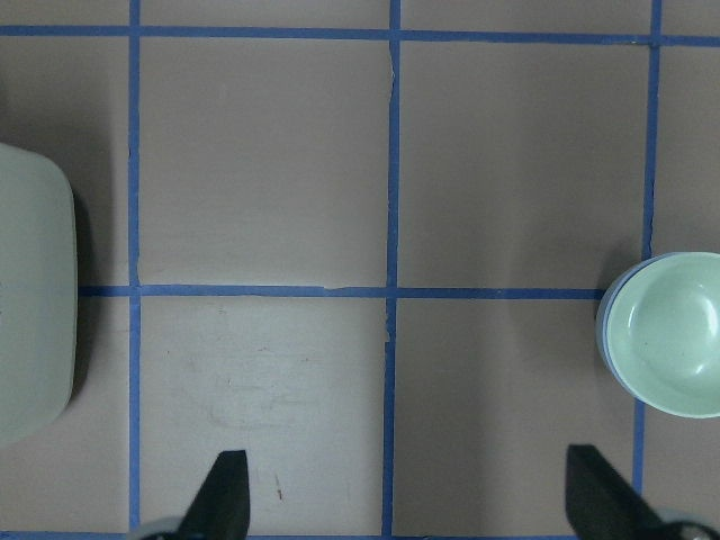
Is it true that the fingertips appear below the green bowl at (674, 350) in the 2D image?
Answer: Yes.
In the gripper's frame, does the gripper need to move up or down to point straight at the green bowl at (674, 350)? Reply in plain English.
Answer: Move the gripper down.
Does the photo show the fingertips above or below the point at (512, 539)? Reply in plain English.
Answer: The fingertips appear above the point at (512, 539) in the photo.
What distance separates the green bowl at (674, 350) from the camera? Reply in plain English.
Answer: 485 mm from the camera.
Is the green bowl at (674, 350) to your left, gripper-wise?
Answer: no
